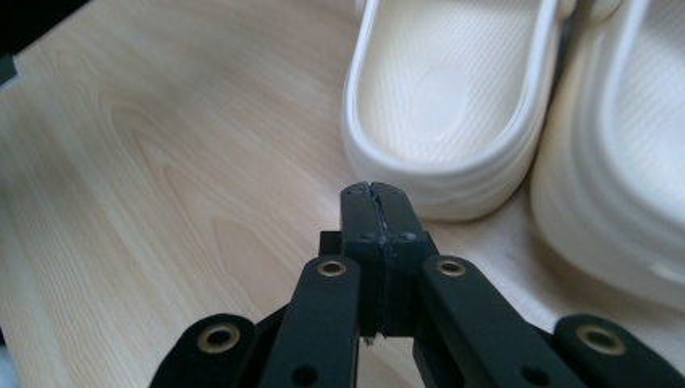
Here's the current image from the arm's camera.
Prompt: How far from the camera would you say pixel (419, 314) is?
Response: 7.8 cm

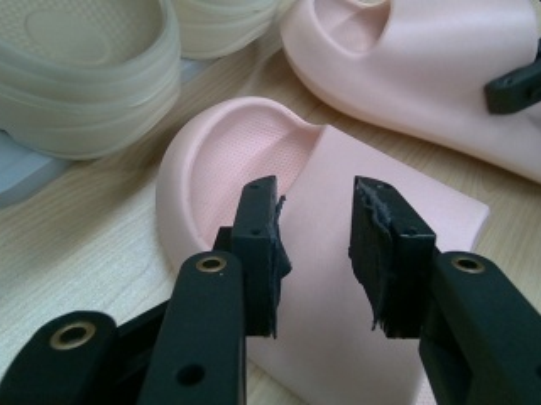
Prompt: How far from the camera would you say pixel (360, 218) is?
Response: 9.6 cm

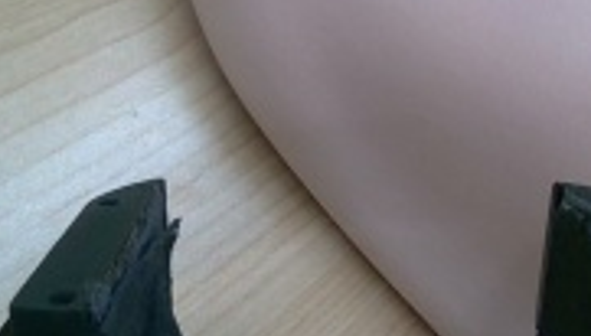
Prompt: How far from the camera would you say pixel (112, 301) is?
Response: 7.6 cm

